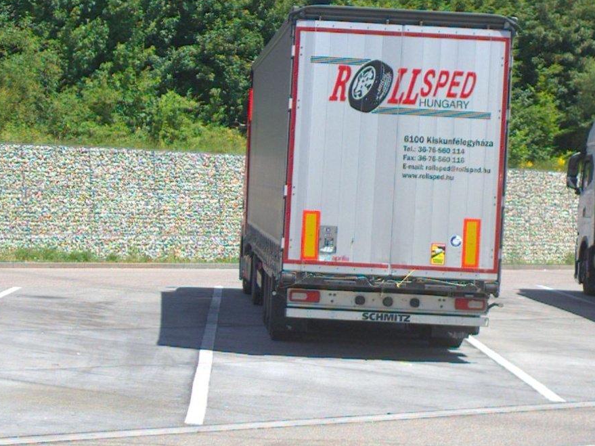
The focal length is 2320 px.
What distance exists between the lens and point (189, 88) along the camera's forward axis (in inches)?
2345

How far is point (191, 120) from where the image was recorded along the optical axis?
58145mm

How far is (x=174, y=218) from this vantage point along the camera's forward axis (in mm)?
54391

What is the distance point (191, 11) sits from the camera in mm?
60000

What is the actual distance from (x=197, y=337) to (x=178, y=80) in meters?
28.9

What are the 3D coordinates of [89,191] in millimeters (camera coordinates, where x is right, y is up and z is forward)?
(-4715, 698, 52592)

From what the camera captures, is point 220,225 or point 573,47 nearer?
point 220,225

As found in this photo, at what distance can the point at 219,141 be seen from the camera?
57.5 m

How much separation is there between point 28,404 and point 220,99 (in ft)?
135

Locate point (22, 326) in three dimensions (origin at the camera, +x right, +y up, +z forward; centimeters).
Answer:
(-349, -130, 2941)

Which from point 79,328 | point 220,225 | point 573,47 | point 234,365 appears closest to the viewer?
point 234,365

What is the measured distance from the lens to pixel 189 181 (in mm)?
54998

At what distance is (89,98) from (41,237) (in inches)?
235

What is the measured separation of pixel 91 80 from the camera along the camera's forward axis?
5707cm

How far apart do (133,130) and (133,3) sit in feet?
11.8

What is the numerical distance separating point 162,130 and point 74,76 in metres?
2.82

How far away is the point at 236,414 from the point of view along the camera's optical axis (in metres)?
20.0

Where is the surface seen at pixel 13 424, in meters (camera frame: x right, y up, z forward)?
(-2.25, -1.59, 18.33)

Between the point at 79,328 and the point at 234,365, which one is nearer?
the point at 234,365

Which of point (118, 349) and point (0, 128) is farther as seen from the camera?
point (0, 128)

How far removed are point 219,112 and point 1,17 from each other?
7190mm

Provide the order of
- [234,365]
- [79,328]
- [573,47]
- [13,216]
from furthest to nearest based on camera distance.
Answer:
[573,47] > [13,216] > [79,328] > [234,365]

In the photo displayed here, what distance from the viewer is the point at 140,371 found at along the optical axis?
23870mm
